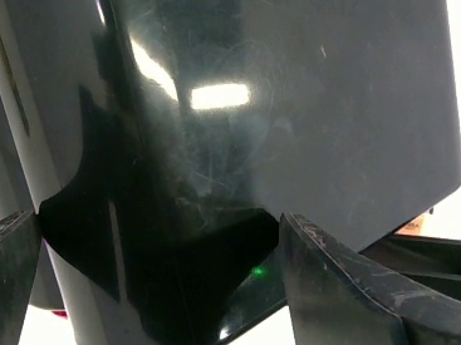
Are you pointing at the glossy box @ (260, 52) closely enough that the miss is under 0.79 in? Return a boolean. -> False
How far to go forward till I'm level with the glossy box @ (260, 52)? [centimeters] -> Approximately 4.0 cm.
